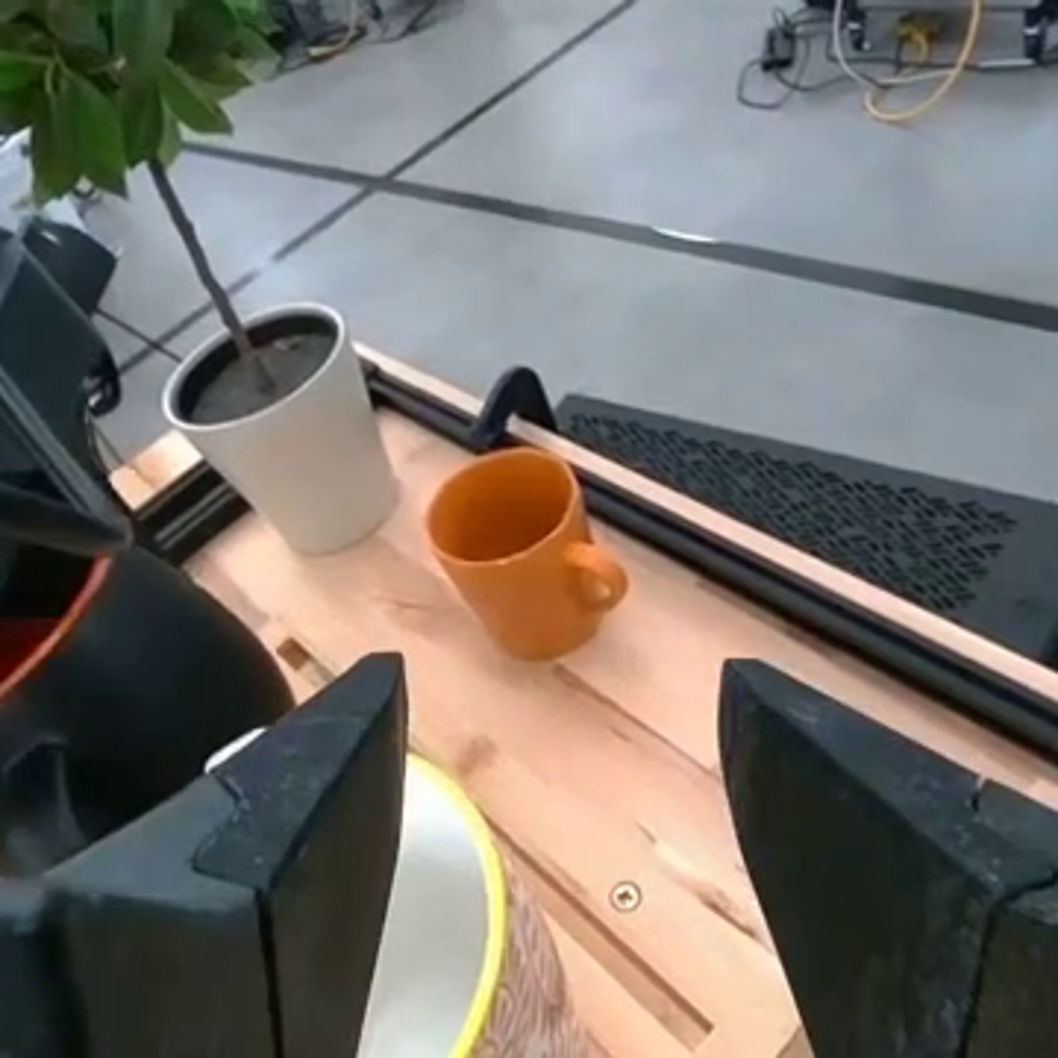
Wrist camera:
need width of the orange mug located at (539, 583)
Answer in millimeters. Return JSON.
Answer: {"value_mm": 78}
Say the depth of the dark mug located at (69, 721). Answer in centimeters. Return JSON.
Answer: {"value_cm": 23.6}
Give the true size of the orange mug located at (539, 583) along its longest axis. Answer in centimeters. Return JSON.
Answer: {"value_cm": 12.2}
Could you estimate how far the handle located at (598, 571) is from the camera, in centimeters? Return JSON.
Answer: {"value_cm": 50.4}
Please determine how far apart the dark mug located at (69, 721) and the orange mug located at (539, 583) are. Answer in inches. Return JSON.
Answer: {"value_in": 12.2}
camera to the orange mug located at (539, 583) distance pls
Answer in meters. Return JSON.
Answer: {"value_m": 0.512}
